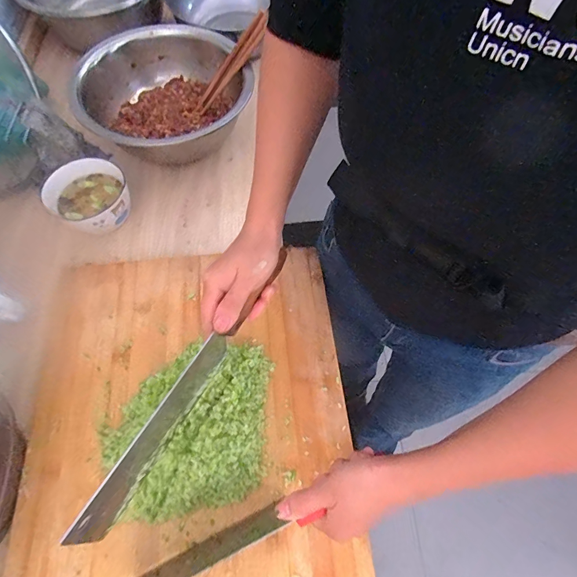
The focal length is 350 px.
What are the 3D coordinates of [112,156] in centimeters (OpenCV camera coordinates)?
(-30.9, -23.2, 61.7)

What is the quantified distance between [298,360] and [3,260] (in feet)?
1.433

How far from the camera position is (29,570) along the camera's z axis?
1.142 ft

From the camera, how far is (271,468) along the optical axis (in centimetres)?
39.2

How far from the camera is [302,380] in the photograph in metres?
0.435

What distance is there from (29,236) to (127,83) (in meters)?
0.319

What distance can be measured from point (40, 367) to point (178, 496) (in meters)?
0.241

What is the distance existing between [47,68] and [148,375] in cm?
68.3

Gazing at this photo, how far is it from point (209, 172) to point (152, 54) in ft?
0.815

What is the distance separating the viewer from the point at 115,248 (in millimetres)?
531

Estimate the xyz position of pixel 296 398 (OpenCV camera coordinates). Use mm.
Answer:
(9, 133, 424)

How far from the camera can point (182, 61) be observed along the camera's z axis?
0.652 metres

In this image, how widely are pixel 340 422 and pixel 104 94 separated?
644 millimetres

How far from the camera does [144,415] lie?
1.280 ft

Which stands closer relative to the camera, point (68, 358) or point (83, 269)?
point (68, 358)

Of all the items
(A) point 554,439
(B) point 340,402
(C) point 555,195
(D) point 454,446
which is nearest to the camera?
(A) point 554,439

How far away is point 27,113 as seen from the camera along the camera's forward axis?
1.690 ft

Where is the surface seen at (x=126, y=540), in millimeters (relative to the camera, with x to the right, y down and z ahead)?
(-166, 258, 359)

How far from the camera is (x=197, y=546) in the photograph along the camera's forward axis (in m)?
0.358

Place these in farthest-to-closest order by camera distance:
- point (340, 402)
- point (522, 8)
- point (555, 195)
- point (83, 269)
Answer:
point (83, 269), point (340, 402), point (555, 195), point (522, 8)

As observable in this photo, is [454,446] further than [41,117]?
No

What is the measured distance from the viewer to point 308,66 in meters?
0.335
